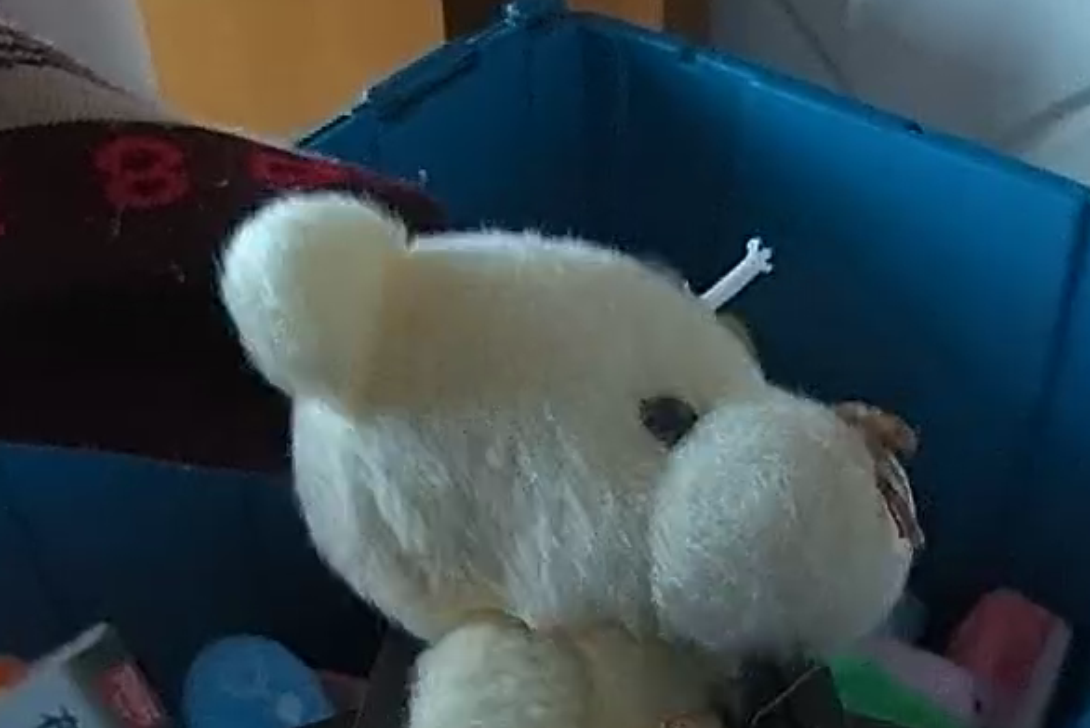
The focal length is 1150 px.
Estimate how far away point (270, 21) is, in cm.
71.7
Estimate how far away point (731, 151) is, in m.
0.54
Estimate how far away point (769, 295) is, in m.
0.56
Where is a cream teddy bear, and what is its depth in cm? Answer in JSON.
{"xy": [549, 457], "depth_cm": 9.7}
